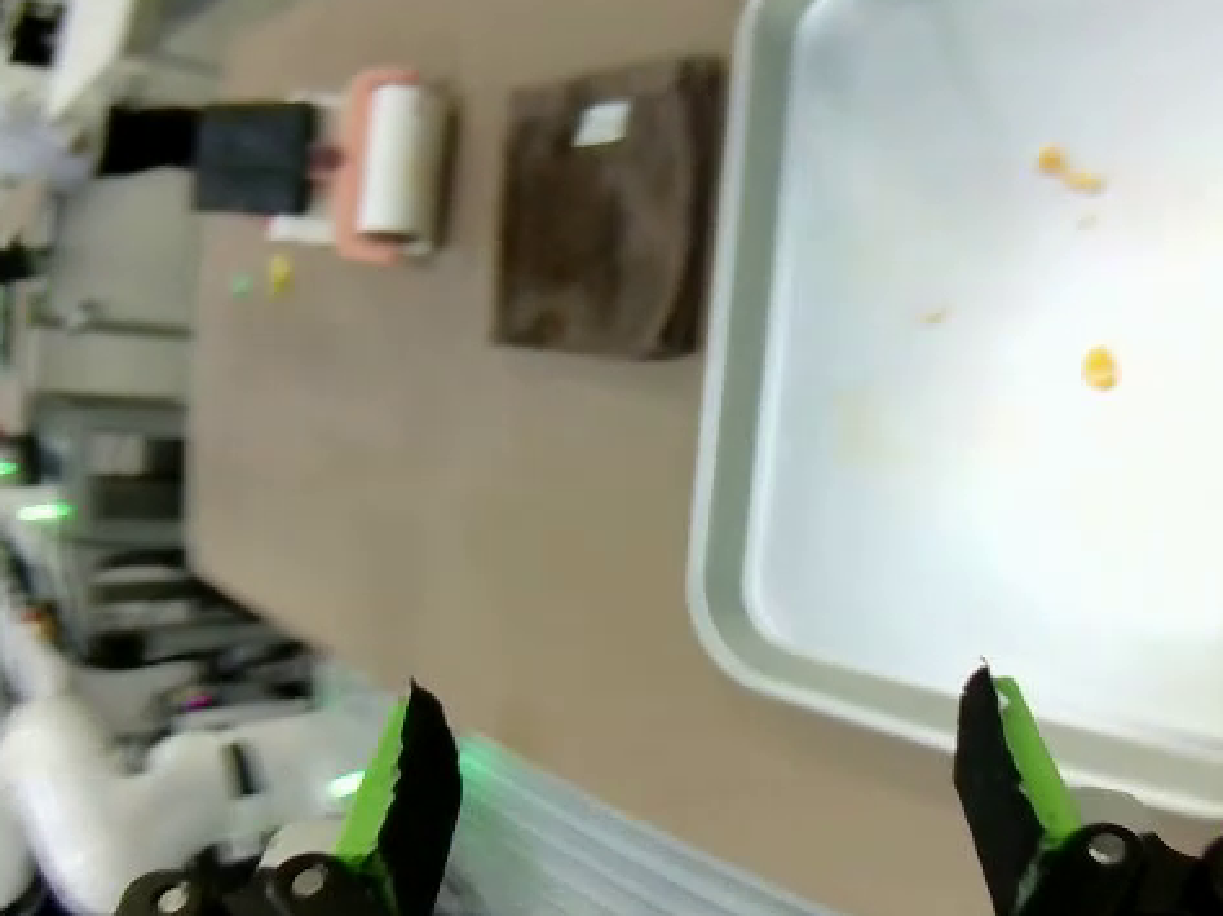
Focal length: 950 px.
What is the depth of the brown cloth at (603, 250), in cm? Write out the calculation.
Actual span ≈ 16.0 cm
Edges: (595, 352), (619, 71)
Span in pixels = √((619 − 595)² + (352 − 71)²) = 282 px
Depth = focal length × actual span / span in pixels = 950 × 16.0 / 282 = 53.9 cm
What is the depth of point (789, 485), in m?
0.442
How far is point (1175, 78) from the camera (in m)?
0.324
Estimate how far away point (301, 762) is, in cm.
83.4
